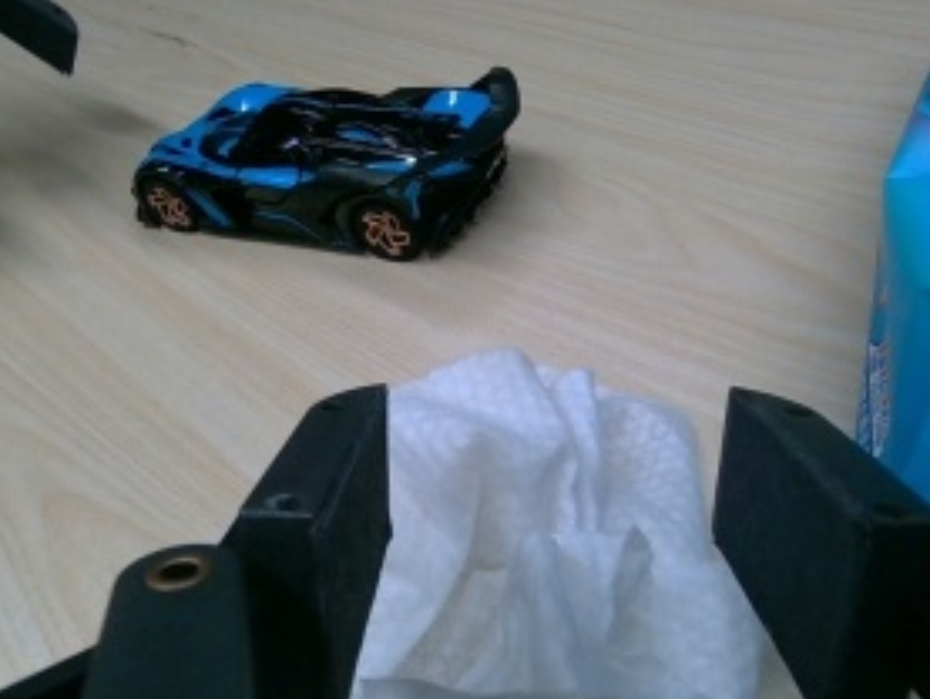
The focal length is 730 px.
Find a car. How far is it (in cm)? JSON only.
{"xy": [337, 169], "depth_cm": 22.8}
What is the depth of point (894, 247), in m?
0.138
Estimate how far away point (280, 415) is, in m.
0.195
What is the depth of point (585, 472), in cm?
15.1
